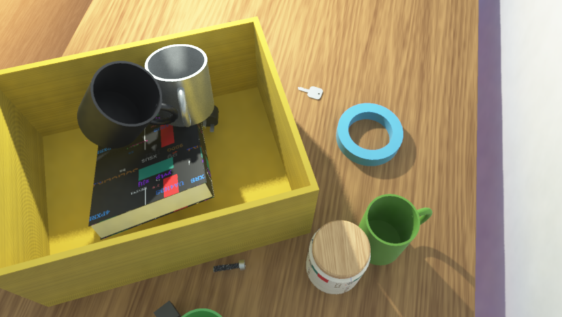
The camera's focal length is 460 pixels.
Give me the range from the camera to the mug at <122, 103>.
68.1 cm.

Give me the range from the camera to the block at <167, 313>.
64.0 cm.

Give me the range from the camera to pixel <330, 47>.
89.6 cm.

